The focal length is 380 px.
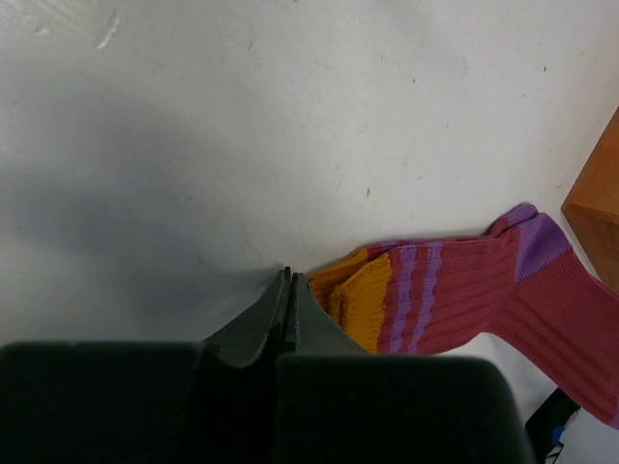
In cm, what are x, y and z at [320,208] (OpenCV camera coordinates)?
(0.5, -1.1, 15.3)

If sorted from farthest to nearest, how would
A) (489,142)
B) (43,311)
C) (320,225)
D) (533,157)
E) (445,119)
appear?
(533,157) → (489,142) → (445,119) → (320,225) → (43,311)

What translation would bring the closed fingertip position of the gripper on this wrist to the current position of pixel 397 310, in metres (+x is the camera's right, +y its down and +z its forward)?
(0.052, 0.021, 0.044)

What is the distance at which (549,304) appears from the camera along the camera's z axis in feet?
0.86

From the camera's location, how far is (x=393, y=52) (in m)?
0.15

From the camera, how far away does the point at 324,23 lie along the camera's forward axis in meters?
0.13

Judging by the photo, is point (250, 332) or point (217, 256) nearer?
point (250, 332)

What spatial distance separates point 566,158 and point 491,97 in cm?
12.1

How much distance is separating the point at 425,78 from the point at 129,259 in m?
0.14

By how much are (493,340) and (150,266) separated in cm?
28.9

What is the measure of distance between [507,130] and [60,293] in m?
0.23

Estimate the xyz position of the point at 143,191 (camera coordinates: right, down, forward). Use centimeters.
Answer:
(-4.9, -1.3, 11.1)

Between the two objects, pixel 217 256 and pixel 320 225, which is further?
pixel 320 225

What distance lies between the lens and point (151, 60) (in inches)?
3.99

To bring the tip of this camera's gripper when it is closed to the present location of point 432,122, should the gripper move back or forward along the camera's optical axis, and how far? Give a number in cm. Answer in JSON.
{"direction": "forward", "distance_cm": 2.6}

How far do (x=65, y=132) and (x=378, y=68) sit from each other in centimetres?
11.0

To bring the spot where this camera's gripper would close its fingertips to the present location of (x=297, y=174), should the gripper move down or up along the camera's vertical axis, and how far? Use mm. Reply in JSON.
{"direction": "up", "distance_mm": 40}

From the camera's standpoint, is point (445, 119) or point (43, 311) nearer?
point (43, 311)

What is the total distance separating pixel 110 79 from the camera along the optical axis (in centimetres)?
9.7

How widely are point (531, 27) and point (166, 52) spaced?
7.44 inches

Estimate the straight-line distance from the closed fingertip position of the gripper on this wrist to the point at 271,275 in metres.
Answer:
0.009

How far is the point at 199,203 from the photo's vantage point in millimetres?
123

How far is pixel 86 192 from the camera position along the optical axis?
10.3cm

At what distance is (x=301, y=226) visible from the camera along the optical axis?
151 mm

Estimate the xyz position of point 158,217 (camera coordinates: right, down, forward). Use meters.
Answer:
(-0.046, -0.005, 0.117)

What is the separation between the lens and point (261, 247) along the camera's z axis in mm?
143

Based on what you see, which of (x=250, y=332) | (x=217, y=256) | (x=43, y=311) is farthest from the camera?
(x=217, y=256)
